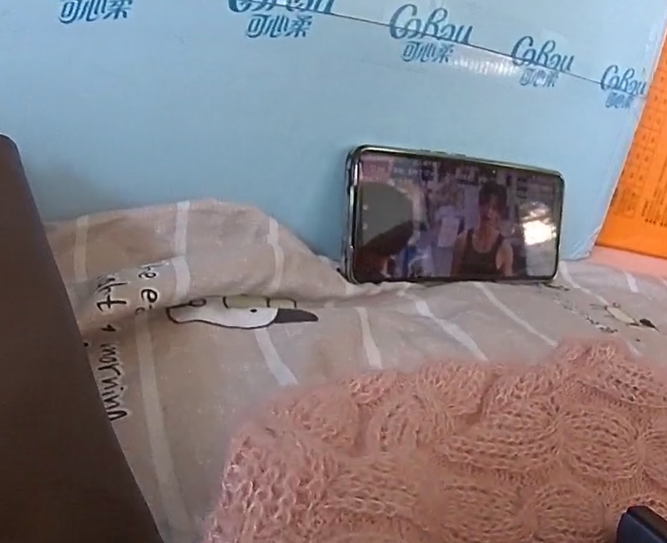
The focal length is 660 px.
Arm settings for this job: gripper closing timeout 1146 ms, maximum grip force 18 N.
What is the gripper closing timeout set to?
1146 ms
For the phone located at (455, 229) and the printed bedsheet located at (411, 326), whose distance to the camera is larger?
I'd go with the phone.
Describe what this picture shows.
A phone playing a video is propped sideways against a light blue box with printed lettering, on a striped beige cloth with a pink knitted item in front and something orange at the right.
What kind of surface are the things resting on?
They are resting on a beige fabric with white stripes and printed drawings and lettering.
